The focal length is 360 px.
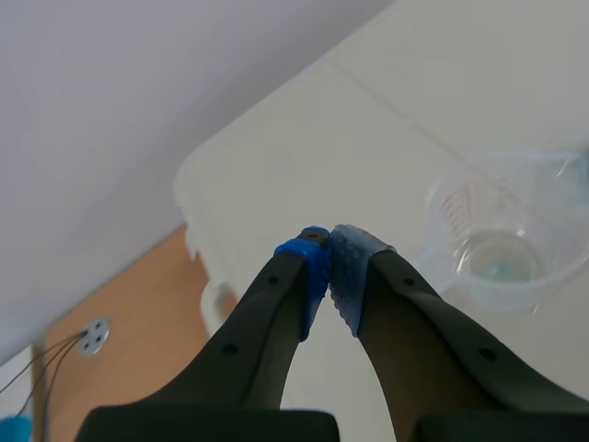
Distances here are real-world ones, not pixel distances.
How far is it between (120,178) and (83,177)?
0.056 metres

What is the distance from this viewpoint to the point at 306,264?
101 mm

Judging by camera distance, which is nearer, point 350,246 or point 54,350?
point 350,246

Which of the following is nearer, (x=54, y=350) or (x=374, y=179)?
(x=374, y=179)

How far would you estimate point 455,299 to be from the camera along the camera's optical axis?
0.291 metres

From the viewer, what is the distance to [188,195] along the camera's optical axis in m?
0.469

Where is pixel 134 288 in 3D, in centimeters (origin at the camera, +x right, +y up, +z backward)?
(-32.7, -12.1, -72.4)

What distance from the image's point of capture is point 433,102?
0.402 m

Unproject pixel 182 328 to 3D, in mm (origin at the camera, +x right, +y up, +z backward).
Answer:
(-203, -177, -637)

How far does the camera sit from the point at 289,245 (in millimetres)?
108

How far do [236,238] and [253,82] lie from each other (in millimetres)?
356

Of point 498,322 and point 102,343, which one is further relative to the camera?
point 102,343

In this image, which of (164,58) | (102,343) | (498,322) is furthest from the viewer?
(102,343)

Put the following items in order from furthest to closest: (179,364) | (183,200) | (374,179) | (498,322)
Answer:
(179,364), (183,200), (374,179), (498,322)

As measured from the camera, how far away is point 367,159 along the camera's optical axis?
0.396 metres

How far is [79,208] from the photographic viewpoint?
628 millimetres

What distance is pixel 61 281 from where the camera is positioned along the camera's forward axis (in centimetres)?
70.2

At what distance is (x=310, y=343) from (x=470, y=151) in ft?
0.792

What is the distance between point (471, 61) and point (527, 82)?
70mm

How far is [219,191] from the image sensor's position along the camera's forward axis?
0.453 meters

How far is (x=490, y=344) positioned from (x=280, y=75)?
0.662 m

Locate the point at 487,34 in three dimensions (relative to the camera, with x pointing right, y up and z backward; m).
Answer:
(0.224, 0.229, -0.423)

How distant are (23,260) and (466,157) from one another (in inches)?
28.41
